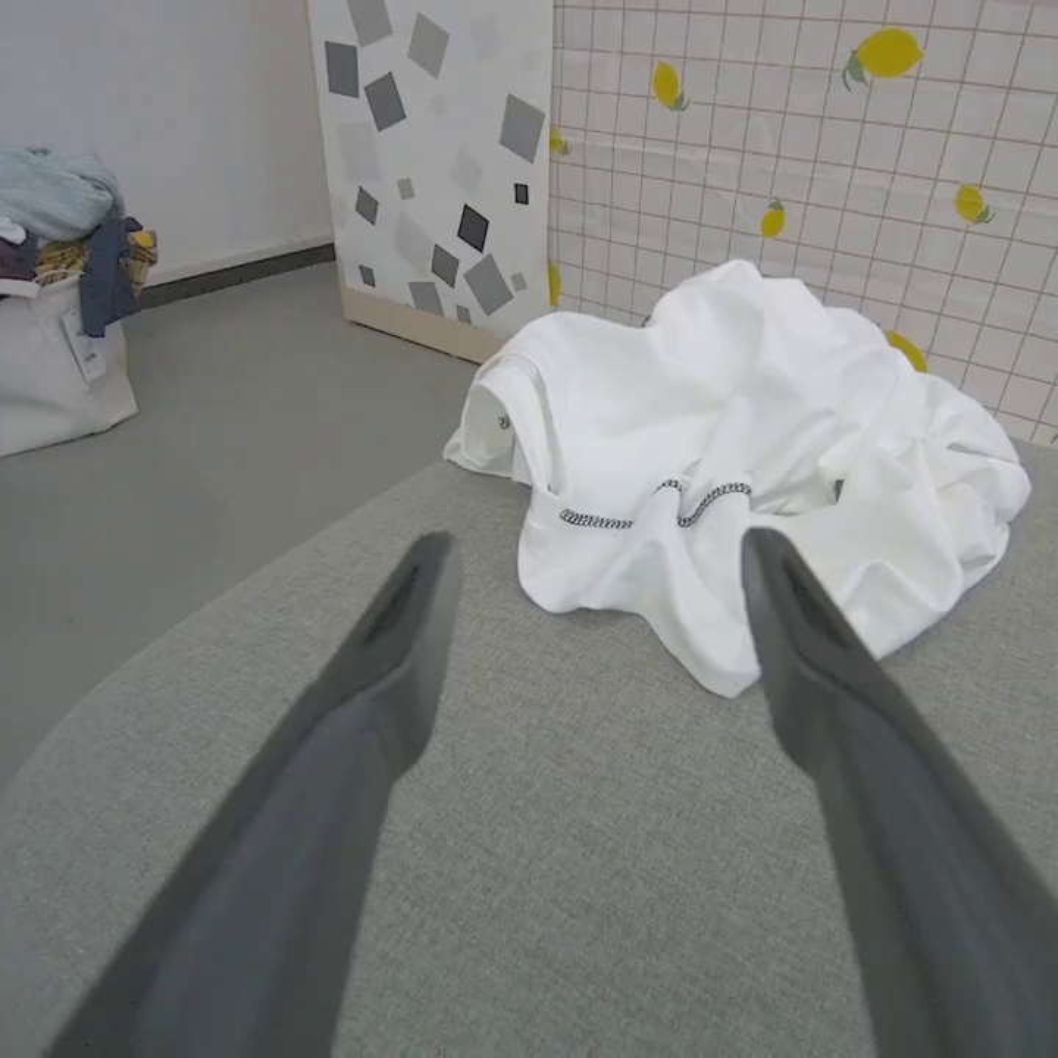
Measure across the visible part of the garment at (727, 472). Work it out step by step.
Physical size ~ 23.4 cm
Edges: (494, 358), (966, 590)
Size in the image = sqrt((966 - 494)**2 + (590 - 358)**2) = 526 px
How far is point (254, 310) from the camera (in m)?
1.688
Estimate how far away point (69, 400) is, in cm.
114.0
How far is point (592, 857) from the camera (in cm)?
21.8
